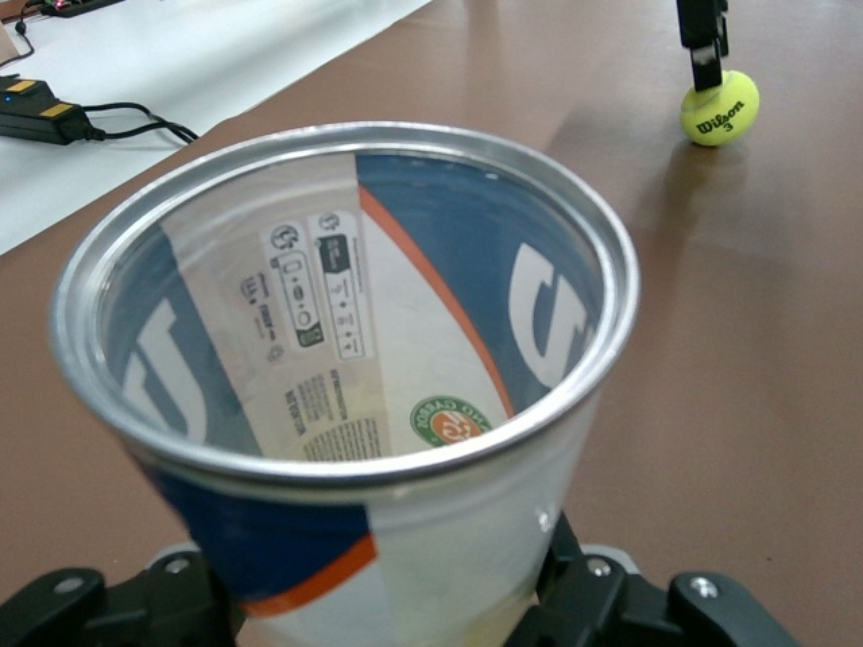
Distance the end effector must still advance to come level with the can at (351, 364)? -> 0.008 meters
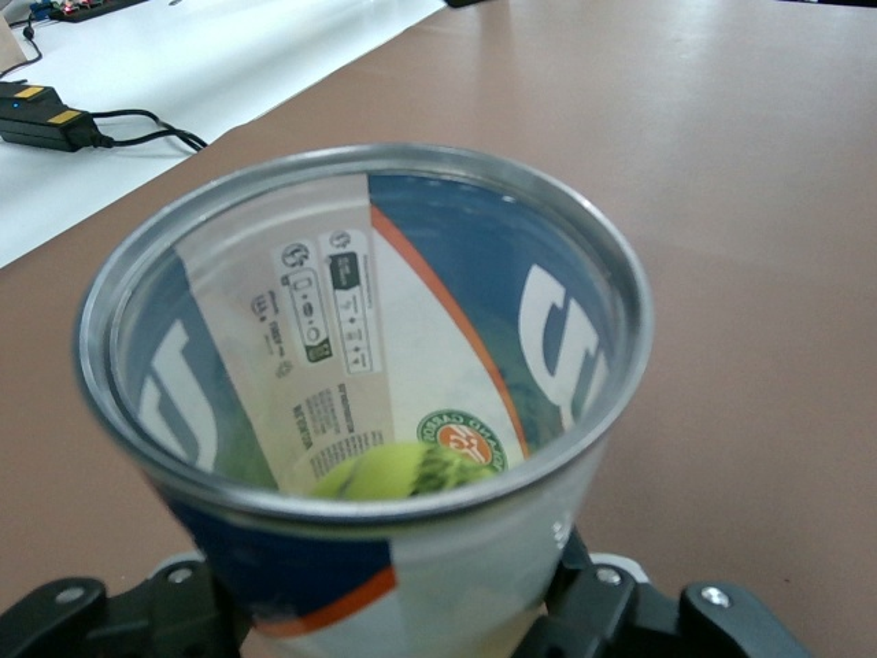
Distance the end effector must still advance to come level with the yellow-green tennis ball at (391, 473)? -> 0.021 meters
